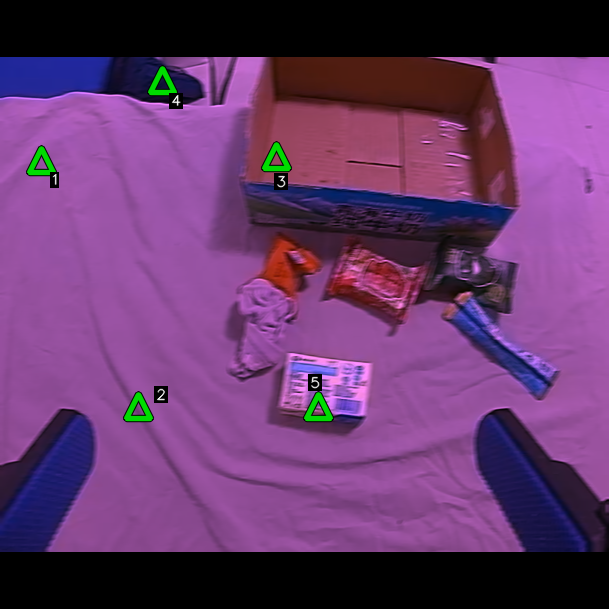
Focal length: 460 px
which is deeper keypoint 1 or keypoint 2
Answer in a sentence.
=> Keypoint 1 sits farther back.
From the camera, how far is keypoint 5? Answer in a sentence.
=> The depth is 46.9cm.
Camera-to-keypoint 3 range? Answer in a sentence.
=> Keypoint 3 sits about 62.7cm away.
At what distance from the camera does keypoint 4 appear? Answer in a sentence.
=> It's about 96.2cm away.
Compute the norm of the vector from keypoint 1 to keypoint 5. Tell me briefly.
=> Around 54.4cm.
